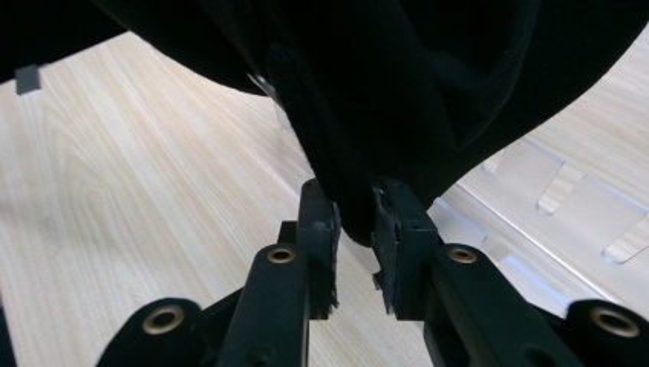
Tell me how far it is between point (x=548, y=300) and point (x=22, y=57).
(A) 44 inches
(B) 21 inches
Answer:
B
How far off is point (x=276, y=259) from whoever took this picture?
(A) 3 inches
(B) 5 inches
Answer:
A
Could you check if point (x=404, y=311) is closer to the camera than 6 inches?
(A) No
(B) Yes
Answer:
B
